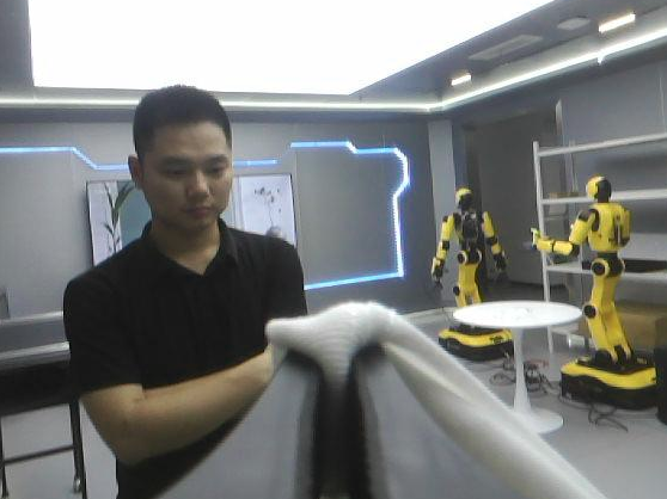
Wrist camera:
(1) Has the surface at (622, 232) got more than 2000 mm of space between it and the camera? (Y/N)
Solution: Y
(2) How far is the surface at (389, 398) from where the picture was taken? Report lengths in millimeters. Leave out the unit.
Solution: 91
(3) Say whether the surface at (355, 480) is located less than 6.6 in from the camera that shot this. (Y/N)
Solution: Y
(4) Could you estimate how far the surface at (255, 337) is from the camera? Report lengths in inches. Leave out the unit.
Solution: 42.7
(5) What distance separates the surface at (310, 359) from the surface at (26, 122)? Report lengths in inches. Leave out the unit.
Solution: 211.8
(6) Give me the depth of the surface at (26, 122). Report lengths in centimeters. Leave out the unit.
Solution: 476.8
